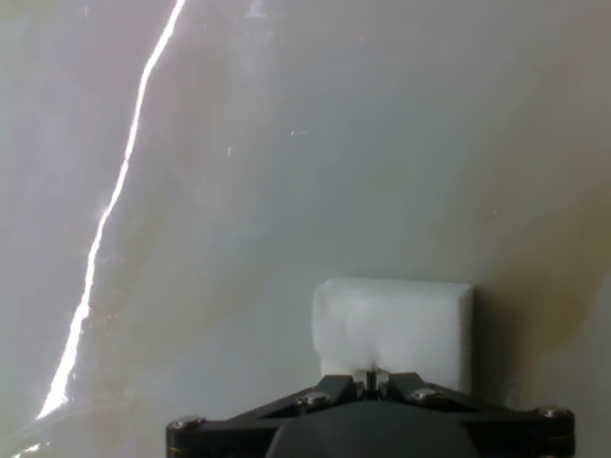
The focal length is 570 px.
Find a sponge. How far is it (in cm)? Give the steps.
Pixel: (390, 323)
Endpoints: (312, 330), (470, 339)
Span in the image = sqrt((470 - 312)**2 + (339 - 330)**2) = 158 px
Physical span ~ 7.0 cm
Depth = focal length * physical span / span in the image = 570 * 7.0 / 158 = 25.3 cm
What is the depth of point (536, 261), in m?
0.250
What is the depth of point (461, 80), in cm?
25.6
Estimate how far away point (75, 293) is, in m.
0.327
